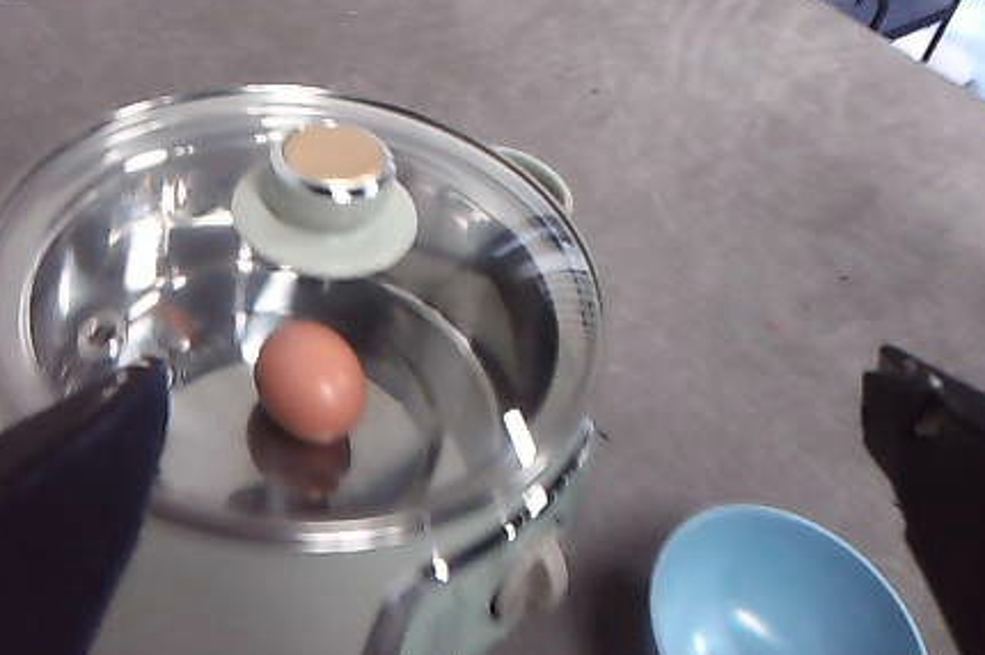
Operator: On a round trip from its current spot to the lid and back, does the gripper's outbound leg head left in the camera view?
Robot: yes
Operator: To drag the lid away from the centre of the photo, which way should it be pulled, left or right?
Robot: left
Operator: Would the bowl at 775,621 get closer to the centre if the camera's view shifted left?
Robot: no
